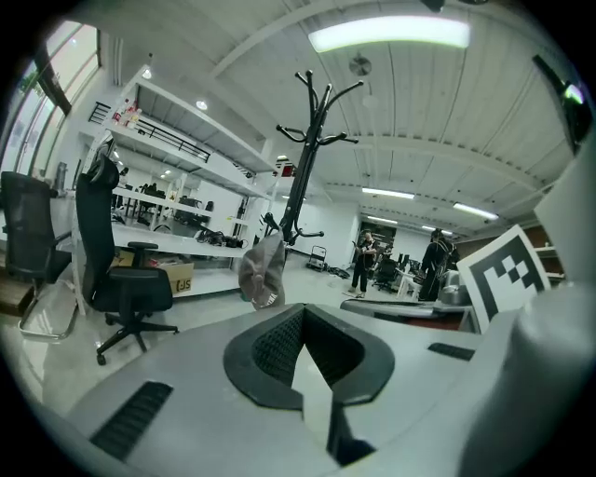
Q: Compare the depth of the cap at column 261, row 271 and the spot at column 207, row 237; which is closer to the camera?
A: the cap at column 261, row 271
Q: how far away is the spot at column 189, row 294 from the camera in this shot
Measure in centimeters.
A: 111.7 cm
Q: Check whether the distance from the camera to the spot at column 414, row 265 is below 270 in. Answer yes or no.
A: yes
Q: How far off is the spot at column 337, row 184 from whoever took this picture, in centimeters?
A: 401.0 cm
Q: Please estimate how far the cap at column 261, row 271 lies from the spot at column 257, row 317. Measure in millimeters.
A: 228 mm
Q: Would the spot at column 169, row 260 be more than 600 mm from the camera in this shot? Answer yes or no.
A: yes
